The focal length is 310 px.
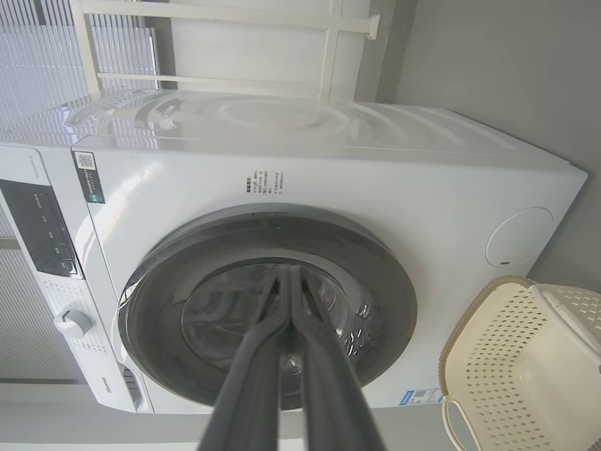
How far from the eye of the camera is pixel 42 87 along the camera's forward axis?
94.5cm

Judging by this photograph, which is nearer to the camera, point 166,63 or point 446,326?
point 446,326

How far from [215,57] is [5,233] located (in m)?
1.161

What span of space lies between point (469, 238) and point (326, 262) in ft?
0.699

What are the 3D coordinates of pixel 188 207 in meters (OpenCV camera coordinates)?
(-0.143, -0.023, 0.384)

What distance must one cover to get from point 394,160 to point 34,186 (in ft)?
1.466

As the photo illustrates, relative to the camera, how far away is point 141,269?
380 mm

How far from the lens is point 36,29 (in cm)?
86.1

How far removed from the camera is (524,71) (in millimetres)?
544

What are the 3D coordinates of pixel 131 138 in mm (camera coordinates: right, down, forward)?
(-208, -108, 363)

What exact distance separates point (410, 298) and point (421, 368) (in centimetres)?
26.6

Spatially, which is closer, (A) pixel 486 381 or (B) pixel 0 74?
(A) pixel 486 381

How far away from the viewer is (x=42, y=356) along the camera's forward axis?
61.82 inches

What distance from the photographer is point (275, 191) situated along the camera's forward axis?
385 mm

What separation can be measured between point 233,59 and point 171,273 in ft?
2.897

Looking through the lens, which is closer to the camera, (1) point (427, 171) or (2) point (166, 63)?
(1) point (427, 171)

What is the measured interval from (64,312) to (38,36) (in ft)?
3.130

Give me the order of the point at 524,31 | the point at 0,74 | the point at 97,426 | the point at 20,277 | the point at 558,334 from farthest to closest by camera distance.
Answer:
1. the point at 97,426
2. the point at 20,277
3. the point at 0,74
4. the point at 524,31
5. the point at 558,334

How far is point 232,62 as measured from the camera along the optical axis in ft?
3.349

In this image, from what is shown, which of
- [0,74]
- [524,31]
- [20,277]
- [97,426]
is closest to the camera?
[524,31]

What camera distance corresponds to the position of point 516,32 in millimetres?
562

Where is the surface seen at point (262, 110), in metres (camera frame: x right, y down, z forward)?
(-0.070, -0.212, 0.562)

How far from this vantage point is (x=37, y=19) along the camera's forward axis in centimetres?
84.9
